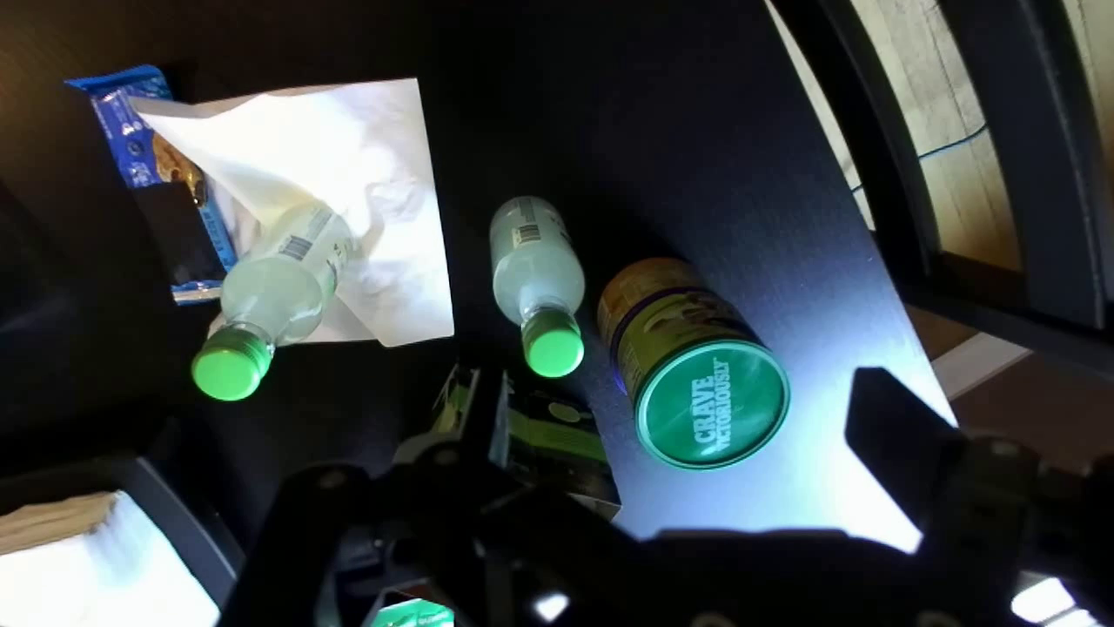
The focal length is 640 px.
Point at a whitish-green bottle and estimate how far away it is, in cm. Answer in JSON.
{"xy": [280, 284], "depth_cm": 30.4}
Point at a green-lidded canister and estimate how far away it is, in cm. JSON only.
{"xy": [701, 375], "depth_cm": 33.5}
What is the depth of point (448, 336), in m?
0.448
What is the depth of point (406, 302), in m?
0.420
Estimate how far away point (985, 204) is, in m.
1.157
